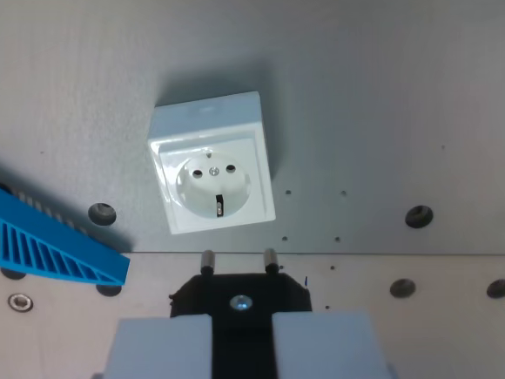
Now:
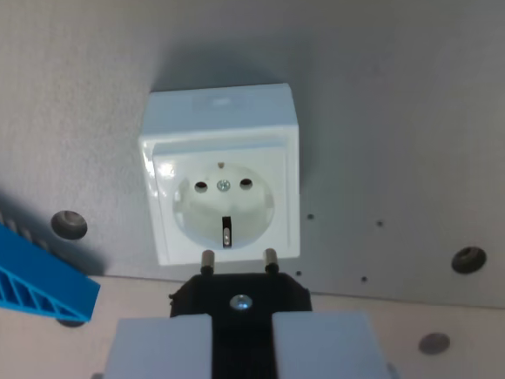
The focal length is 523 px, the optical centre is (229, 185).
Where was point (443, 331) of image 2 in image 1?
[408, 277]
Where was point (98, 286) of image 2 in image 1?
[128, 260]
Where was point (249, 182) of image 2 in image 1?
[233, 167]
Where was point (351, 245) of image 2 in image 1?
[322, 212]
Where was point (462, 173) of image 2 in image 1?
[401, 148]
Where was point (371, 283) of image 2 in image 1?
[343, 242]
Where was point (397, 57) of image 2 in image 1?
[337, 65]
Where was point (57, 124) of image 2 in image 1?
[88, 136]
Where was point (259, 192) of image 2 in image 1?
[240, 174]
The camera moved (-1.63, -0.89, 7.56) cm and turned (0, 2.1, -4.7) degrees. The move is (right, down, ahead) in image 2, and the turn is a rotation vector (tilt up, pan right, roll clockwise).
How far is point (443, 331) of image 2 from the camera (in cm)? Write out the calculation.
In image 1: (408, 277)
Lens distortion: small
With the camera's turn undone = (408, 277) rotated by (0, -2.1, 4.7) degrees = (379, 289)
Parallax in x = 379 - 443 = -64 px
Pixels from centre = 379 - 229 = 150 px
Depth = (focal length * move right - pixels from centre * move ahead) / parallax = (523 * (-1.63) - 150 * 7.56) / (-64) = (-852.49 - 1134) / (-64) = -1986.49 / (-64) = 31.0 cm
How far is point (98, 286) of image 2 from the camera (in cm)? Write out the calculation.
In image 1: (128, 260)
Lens distortion: small
With the camera's turn undone = (128, 260) rotated by (0, -2.1, 4.7) degrees = (102, 251)
Parallax in y = 251 - 286 = -35 px
Pixels from centre = 251 - 185 = 66 px
Depth = (focal length * move down - pixels from centre * move ahead) / parallax = (523 * (-0.89) - 66 * 7.56) / (-35) = (-465.47 - 498.96) / (-35) = -964.43 / (-35) = 27.6 cm
